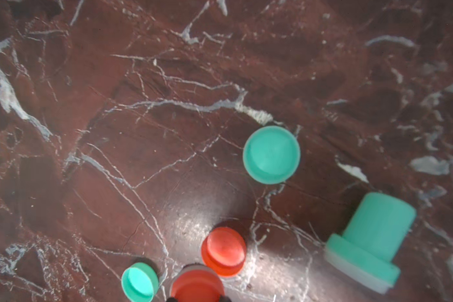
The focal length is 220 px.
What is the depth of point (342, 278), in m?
0.113
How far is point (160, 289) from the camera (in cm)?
15.6
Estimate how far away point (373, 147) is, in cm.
9.9
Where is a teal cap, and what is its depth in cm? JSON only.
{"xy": [271, 152], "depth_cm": 11.1}
